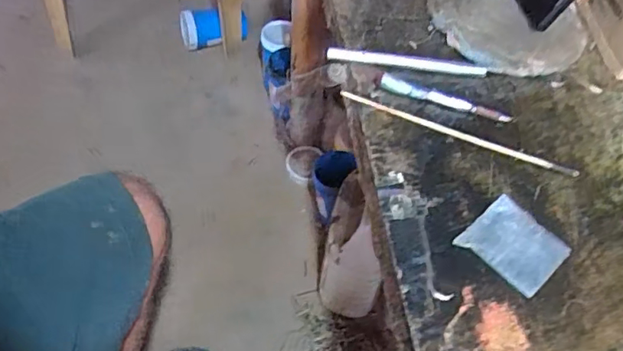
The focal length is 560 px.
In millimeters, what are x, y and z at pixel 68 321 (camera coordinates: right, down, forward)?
(-188, 113, 430)

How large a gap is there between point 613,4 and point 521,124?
0.609 ft

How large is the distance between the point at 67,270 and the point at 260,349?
52.5 cm

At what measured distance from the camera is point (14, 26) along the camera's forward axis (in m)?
1.373

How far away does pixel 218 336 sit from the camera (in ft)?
3.035

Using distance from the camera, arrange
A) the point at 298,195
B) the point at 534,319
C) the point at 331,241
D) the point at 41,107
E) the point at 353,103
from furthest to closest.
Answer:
the point at 41,107 → the point at 298,195 → the point at 331,241 → the point at 353,103 → the point at 534,319

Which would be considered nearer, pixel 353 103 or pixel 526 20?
pixel 353 103

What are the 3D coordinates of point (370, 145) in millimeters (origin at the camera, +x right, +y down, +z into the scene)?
(54, -27, 506)

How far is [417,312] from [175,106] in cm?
92.6

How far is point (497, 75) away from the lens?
565 mm

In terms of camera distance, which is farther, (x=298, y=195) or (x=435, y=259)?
(x=298, y=195)

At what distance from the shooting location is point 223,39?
135.4 cm

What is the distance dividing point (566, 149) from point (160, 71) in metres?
1.062

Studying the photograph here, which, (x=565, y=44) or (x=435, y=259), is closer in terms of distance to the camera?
(x=435, y=259)

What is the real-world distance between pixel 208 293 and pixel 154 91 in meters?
0.513

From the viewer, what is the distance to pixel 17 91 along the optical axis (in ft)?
4.136

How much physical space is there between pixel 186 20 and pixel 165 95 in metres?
0.174

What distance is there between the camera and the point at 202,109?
120.8 centimetres

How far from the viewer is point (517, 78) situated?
56.7 centimetres

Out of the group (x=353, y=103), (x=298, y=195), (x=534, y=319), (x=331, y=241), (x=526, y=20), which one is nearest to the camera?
(x=534, y=319)

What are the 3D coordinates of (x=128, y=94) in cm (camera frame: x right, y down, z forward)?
(-41.3, -18.2, 125.5)

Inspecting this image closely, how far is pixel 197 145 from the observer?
1.172 metres

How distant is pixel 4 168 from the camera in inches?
44.08
